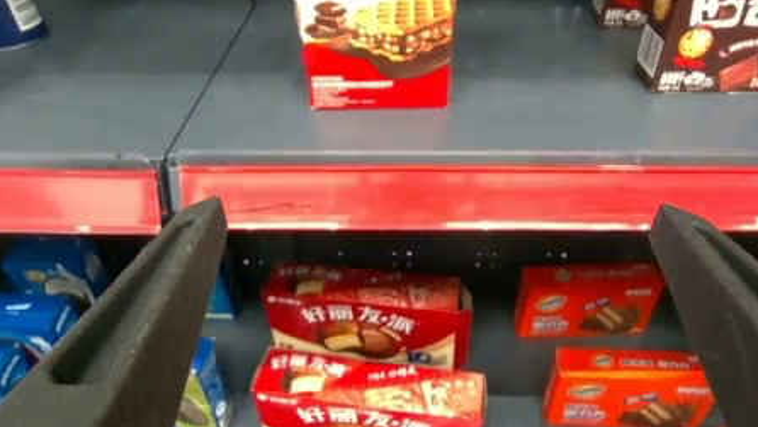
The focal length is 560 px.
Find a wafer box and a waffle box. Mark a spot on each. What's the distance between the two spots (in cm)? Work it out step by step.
Wafer box: pixel (619, 388), depth ≈ 58.8 cm
Waffle box: pixel (347, 407), depth ≈ 54.9 cm
Difference in the image plane ≈ 28.5 cm
Depth difference = 58.8 - 54.9 = 3.9 cm
Total distance = √(difference in the image plane² + depth difference²) = √(28.5² + 3.9²) = 28.8 cm
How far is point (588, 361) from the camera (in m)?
0.59
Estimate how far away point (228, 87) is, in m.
0.41
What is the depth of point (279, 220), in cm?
34.2
